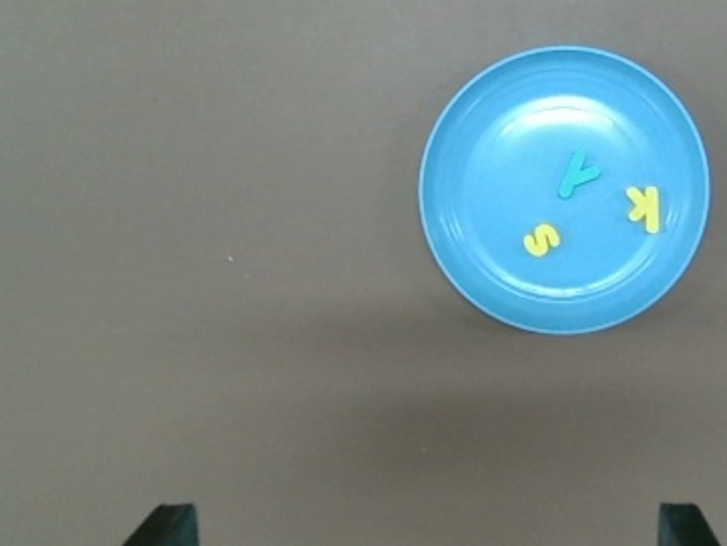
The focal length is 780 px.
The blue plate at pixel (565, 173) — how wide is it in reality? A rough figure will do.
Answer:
My estimate is 20 cm.
